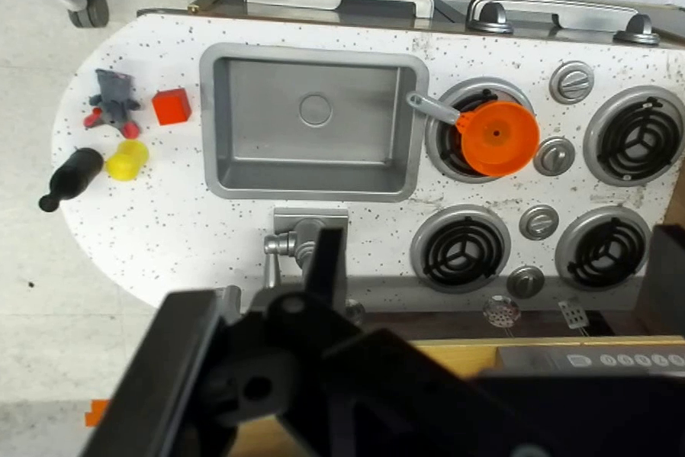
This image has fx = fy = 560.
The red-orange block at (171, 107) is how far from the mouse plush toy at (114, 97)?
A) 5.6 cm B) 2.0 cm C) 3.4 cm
A

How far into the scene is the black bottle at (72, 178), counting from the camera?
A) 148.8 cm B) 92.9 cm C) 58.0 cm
C

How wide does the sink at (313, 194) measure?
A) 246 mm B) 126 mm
A

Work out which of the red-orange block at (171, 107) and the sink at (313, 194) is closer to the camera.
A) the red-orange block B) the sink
A

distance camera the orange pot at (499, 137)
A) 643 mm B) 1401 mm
A

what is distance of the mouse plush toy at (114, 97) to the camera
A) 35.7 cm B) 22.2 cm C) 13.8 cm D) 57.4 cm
D

